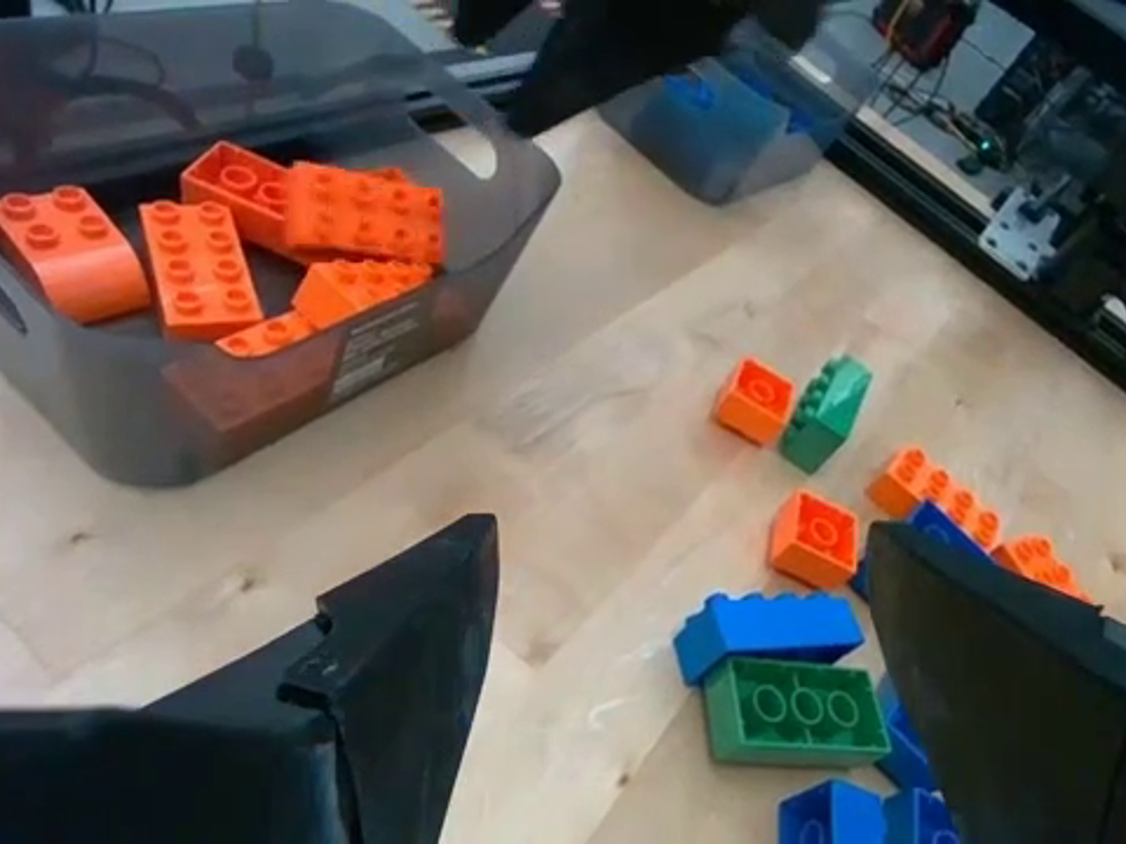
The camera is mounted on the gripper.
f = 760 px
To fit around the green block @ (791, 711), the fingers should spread 36 mm.
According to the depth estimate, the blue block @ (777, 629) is 280 mm from the camera.
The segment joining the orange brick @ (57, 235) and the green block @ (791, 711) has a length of 312 mm.
